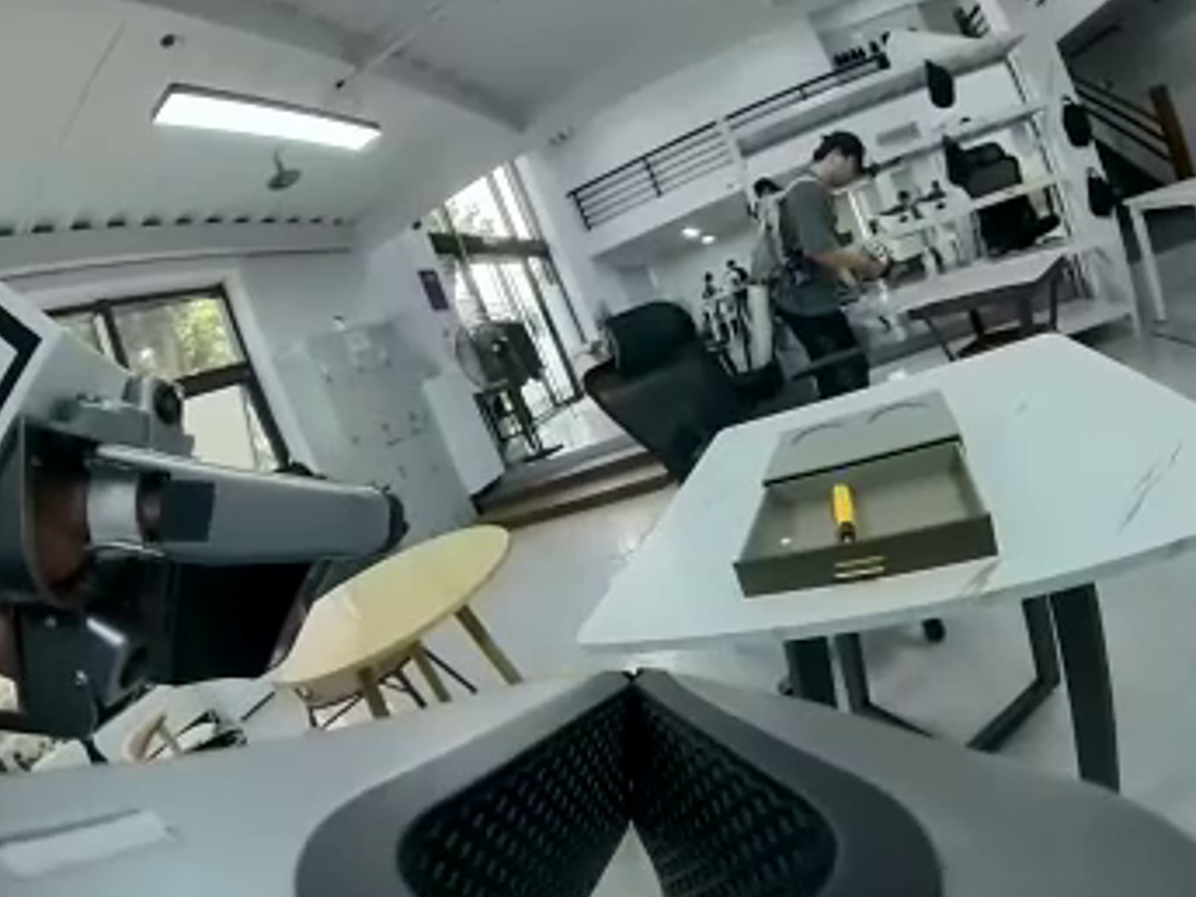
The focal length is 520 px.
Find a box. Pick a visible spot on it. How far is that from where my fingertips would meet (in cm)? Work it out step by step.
Where the fingertips would meet: at (614, 665), depth ≈ 10.7 cm
Box: at (898, 460), depth ≈ 56.3 cm
Ahead = object depth - fingertip depth = 56.3 - 10.7 = 45.6 cm
Right of the fingertips ≈ 29.3 cm
Down from the fingertips ≈ -0.5 cm
Straight-line distance = √(ahead² + right² + down²) = √(45.6² + 29.3² + (-0.5)²) = 54.2 cm
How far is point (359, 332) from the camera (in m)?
3.549
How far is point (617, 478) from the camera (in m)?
3.582
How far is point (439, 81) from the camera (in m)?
2.662
